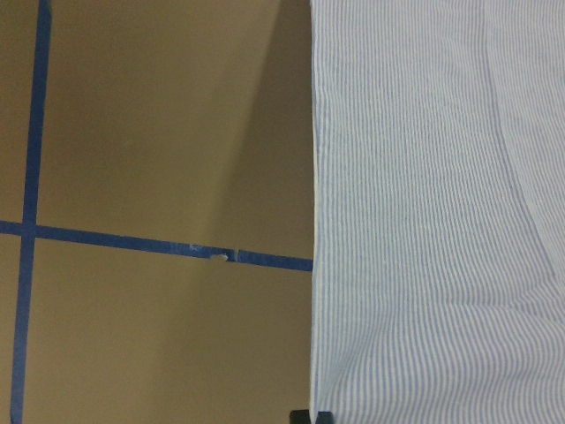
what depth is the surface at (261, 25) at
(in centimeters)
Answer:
About 30.1 cm from the camera.
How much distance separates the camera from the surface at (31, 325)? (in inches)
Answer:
That's 12.5 in.
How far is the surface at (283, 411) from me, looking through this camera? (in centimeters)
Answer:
It's roughly 34.2 cm from the lens.
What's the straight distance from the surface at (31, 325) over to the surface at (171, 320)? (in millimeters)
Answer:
I'd say 108 mm.
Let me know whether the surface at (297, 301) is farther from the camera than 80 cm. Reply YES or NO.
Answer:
NO.
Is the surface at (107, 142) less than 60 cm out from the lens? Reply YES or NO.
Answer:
YES.
